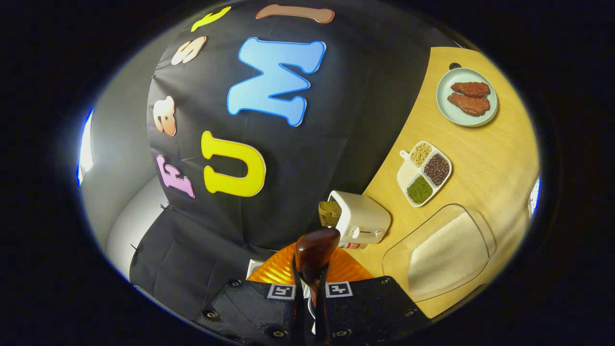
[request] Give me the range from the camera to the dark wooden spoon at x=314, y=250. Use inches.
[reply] 3.3
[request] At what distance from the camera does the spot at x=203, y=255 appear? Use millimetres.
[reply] 734
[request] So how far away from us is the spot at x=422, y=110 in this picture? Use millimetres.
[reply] 342
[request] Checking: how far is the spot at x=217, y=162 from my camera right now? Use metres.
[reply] 0.589
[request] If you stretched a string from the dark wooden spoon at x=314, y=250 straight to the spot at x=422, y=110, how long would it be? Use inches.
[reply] 20.4
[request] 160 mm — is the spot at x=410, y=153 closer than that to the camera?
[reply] Nope
